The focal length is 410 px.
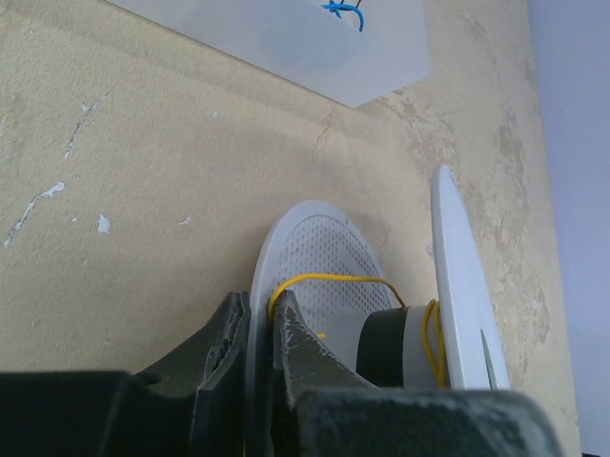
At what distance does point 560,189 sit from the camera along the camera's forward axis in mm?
638

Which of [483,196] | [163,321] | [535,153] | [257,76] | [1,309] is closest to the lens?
[1,309]

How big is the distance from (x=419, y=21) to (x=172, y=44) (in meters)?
0.157

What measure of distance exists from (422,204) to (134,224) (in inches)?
9.58

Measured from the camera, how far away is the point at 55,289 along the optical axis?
0.144 m

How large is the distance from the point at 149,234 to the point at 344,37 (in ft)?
0.446

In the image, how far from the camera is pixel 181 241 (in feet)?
0.601

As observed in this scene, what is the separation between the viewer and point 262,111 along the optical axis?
0.230 metres

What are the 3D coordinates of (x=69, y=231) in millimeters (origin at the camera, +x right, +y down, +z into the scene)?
(-90, 1, 150)

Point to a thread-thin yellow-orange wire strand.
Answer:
(341,280)

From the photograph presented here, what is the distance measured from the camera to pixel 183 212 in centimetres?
18.6

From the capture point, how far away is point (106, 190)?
162 mm

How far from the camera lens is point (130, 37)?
17.9 centimetres

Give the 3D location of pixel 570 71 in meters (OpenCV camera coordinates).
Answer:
(0.412, -0.244, 0.656)

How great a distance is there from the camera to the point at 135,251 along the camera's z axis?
167mm

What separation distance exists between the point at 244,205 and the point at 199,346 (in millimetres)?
128

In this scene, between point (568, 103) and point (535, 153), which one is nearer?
point (535, 153)

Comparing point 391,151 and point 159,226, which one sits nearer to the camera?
point 159,226
